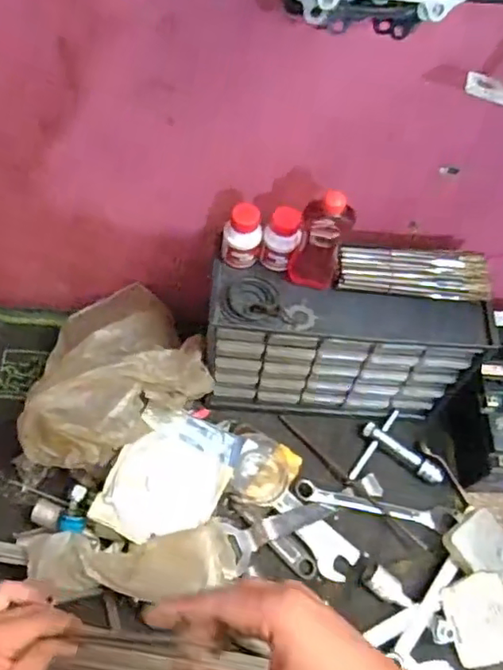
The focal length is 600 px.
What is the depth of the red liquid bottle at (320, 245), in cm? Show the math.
Endpoints: (336, 189), (309, 286)
Physical span ~ 10.0 cm
Apparent span = sqrt((336 - 309)**2 + (286 - 189)**2) = 101 px
Depth = focal length * physical span / apparent span = 600 * 10.0 / 101 = 59.4 cm
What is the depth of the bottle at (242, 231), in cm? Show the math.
Endpoints: (246, 202), (238, 268)
Physical span ~ 7.0 cm
Apparent span = sqrt((246 - 238)**2 + (268 - 202)**2) = 66 px
Depth = focal length * physical span / apparent span = 600 * 7.0 / 66 = 63.6 cm
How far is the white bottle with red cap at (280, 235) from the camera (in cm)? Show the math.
Endpoints: (296, 208), (265, 268)
Physical span ~ 7.0 cm
Apparent span = sqrt((296 - 265)**2 + (268 - 208)**2) = 68 px
Depth = focal length * physical span / apparent span = 600 * 7.0 / 68 = 61.8 cm
